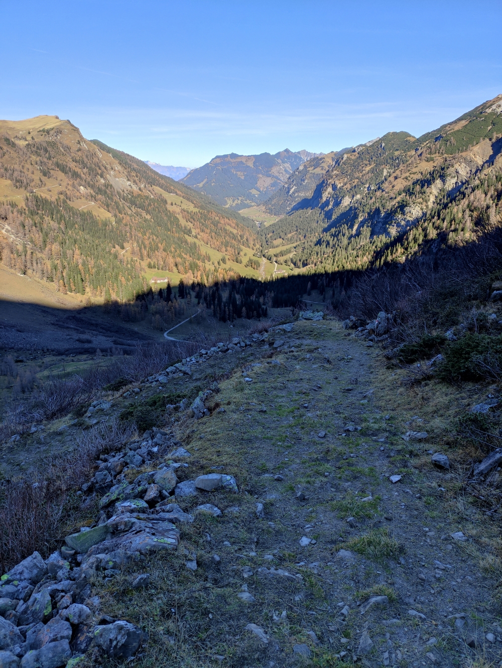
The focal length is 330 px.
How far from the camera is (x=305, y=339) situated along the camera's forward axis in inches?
912

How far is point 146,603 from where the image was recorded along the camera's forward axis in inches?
165

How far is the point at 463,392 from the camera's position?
9852 millimetres

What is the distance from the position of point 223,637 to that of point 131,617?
1.12 meters

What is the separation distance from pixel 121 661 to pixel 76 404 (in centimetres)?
2279

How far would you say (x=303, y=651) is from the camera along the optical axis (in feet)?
12.6

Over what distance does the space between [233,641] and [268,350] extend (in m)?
18.0

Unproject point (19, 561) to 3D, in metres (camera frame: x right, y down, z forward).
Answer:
(-3.90, 3.84, 5.64)

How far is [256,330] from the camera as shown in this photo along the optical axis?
30.2 m

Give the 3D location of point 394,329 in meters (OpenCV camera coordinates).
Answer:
(8.12, -0.26, 18.94)

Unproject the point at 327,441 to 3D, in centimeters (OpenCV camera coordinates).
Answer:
(216, 303, 943)

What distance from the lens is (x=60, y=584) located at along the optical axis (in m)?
4.47

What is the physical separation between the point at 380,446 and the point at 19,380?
187 ft

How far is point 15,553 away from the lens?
5.70 meters

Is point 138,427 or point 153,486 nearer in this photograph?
point 153,486

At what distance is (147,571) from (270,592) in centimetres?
172

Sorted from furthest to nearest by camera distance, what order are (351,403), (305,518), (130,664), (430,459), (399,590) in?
(351,403), (430,459), (305,518), (399,590), (130,664)

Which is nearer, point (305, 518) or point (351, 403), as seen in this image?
point (305, 518)

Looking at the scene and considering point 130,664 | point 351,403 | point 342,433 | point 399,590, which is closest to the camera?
point 130,664

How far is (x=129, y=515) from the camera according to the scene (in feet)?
19.2

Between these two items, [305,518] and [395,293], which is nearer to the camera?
[305,518]

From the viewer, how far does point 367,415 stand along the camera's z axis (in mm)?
10766

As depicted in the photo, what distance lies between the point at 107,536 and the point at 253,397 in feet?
25.1
